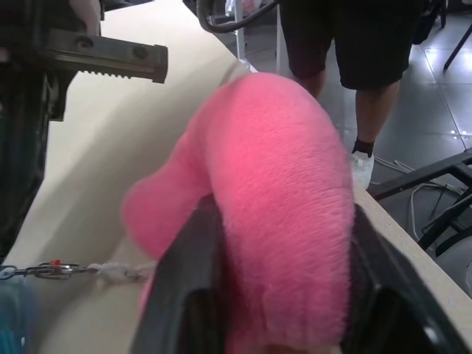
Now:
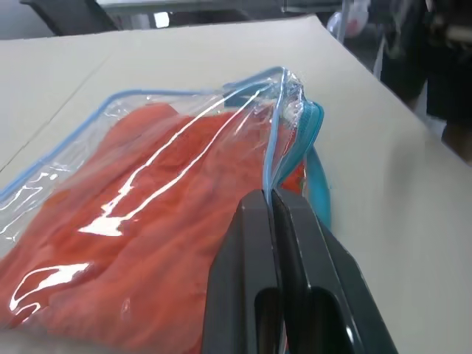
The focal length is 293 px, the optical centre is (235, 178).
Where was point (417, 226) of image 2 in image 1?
out of view
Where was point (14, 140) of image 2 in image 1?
out of view
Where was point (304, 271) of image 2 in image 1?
on the gripper
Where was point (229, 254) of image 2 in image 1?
on the gripper
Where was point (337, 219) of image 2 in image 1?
out of view
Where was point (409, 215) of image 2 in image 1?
out of view
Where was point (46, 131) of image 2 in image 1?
out of view
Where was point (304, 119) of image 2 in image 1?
out of view
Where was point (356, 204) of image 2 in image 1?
out of view
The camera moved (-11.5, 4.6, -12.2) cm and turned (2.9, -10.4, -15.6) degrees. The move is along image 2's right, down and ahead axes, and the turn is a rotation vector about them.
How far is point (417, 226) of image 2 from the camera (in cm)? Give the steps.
Match in image 1: out of view, so can't triangulate
Depth ≈ 19.3 cm
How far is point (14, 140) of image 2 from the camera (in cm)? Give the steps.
Match in image 1: out of view, so can't triangulate
Depth ≈ 30.7 cm
